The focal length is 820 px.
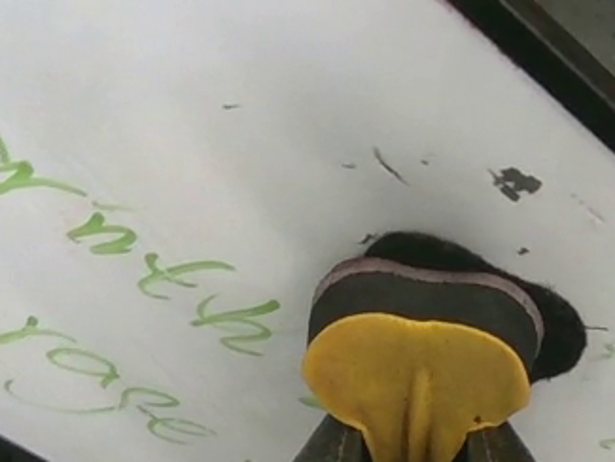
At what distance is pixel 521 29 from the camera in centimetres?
9.9

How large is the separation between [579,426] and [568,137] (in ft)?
0.213

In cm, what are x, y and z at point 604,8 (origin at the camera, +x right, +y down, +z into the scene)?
(10.2, -7.6, 27.6)

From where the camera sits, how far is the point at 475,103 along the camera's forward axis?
4.22 inches

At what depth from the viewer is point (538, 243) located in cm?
11.9

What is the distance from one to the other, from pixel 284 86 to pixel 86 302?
79 mm

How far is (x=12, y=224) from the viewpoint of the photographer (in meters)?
0.163

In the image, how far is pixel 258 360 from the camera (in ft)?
0.549

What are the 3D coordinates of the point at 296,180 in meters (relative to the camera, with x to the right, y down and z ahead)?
(-0.001, -0.007, 0.128)

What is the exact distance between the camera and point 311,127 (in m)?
0.120

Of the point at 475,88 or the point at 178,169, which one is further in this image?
the point at 178,169

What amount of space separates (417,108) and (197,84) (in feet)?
0.105

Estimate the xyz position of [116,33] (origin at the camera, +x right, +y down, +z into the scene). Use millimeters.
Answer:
(-26, -27, 121)

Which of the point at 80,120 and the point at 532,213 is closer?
the point at 532,213

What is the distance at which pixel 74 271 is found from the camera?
0.168 metres

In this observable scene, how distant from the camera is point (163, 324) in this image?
17.0 cm

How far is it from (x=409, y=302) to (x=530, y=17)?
0.042 meters

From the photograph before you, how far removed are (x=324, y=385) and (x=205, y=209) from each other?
38mm

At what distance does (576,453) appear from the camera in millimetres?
151
